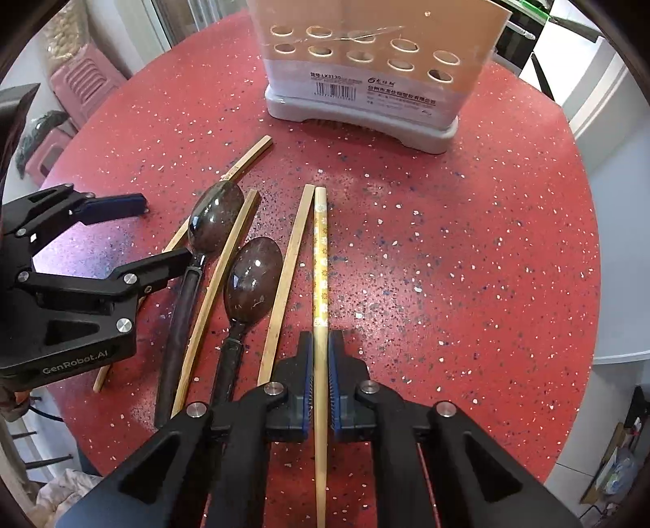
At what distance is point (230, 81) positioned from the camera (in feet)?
0.653

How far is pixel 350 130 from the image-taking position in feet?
0.550

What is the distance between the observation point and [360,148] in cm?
16.2

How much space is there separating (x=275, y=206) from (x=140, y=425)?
180 mm

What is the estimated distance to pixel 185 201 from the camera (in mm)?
157

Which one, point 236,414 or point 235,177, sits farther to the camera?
point 235,177

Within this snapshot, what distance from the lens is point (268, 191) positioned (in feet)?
0.508

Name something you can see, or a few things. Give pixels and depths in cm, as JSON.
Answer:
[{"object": "yellow-patterned chopstick", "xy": [320, 244], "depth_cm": 13.8}, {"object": "holder", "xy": [366, 89], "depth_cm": 12.7}, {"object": "round red speckled table", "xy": [447, 264], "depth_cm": 13.8}]

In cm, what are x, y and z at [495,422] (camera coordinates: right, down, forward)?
(11.4, 9.3, 11.0)

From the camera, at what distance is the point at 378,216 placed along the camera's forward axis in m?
0.147

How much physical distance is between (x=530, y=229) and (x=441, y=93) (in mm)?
125

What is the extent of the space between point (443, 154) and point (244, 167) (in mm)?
151

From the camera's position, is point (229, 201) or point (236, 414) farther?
point (229, 201)

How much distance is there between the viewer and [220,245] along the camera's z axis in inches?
5.62

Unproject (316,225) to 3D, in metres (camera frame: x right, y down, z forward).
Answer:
(-0.001, -0.030, 0.142)

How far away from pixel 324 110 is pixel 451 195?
10.9 centimetres

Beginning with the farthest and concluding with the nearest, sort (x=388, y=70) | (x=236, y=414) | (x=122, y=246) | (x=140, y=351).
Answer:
(x=122, y=246), (x=140, y=351), (x=388, y=70), (x=236, y=414)

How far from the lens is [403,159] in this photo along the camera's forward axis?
0.523 feet
